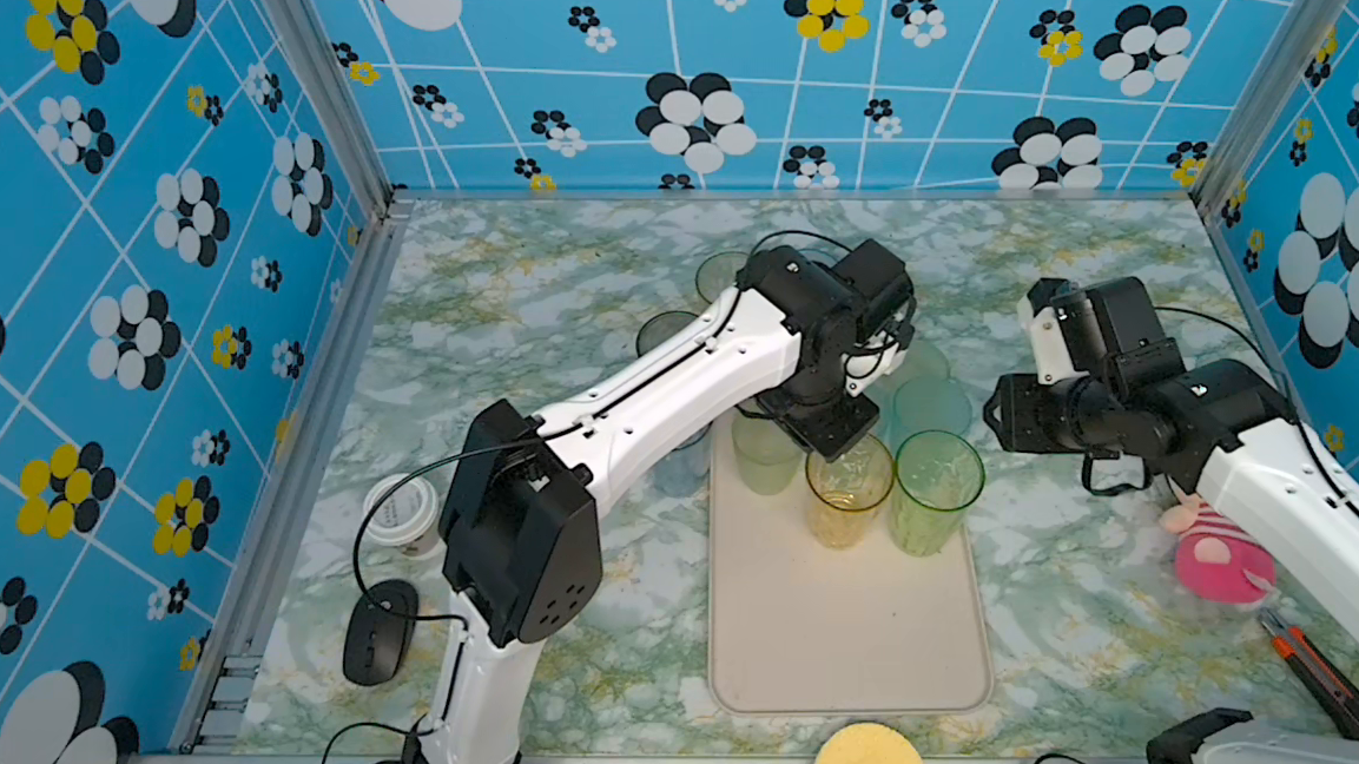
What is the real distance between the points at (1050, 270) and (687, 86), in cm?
53.6
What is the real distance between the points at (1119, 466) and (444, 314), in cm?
82.7
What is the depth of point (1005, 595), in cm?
87.5
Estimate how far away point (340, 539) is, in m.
0.92
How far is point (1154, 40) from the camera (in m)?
1.07
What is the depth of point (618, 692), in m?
0.82
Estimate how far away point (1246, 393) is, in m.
0.55
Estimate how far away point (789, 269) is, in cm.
61.4
